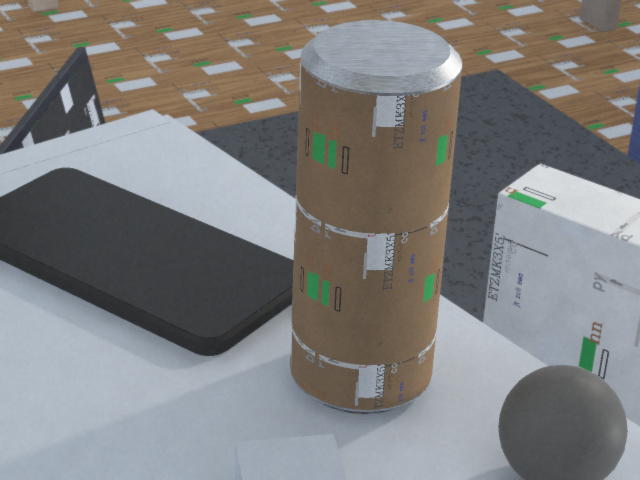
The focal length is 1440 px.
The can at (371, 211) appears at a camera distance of 18.6 inches.
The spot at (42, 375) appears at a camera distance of 21.0 inches.
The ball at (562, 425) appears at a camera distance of 18.3 inches.
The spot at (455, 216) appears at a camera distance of 57.9 inches.
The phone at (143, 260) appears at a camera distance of 23.2 inches.
